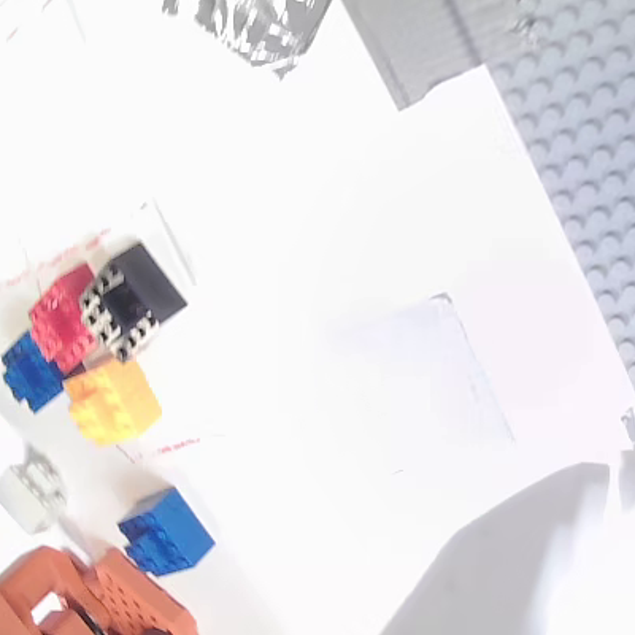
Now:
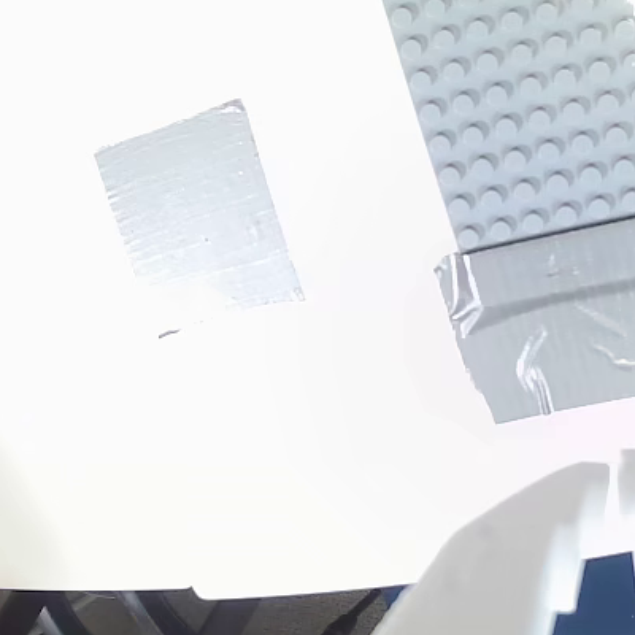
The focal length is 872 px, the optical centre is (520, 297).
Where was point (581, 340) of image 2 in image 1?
out of view
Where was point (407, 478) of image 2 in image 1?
[609, 573]
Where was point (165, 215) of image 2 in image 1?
[397, 384]
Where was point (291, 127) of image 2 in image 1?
[495, 317]
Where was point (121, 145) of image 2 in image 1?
[352, 331]
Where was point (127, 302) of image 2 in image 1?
[370, 449]
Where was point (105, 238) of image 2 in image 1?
[346, 402]
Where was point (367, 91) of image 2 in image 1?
[554, 287]
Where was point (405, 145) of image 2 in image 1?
[589, 327]
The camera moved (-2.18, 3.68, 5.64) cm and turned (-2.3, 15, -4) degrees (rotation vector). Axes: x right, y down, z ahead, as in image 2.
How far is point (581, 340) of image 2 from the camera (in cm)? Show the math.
In image 1: out of view, so can't triangulate
Depth ≈ 24.2 cm
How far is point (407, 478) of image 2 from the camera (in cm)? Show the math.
In image 1: (609, 573)
Lens distortion: too large to triangulate
Depth ≈ 26.3 cm
